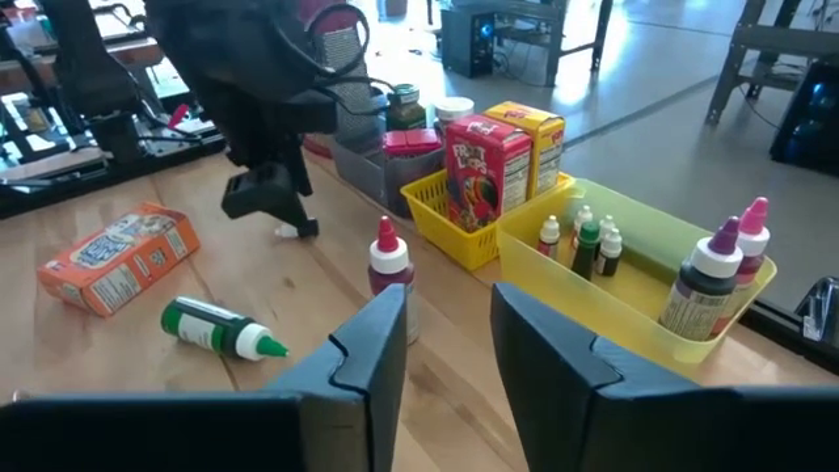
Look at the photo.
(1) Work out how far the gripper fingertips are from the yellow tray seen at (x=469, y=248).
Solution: 28.2 cm
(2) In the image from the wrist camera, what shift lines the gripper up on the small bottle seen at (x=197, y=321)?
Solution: 19.0 cm left, then 13.3 cm down
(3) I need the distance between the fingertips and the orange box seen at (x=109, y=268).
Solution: 41.3 cm
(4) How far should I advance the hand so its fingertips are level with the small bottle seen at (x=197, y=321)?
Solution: 20.2 cm
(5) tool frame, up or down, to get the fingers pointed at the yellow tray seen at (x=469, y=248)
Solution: down
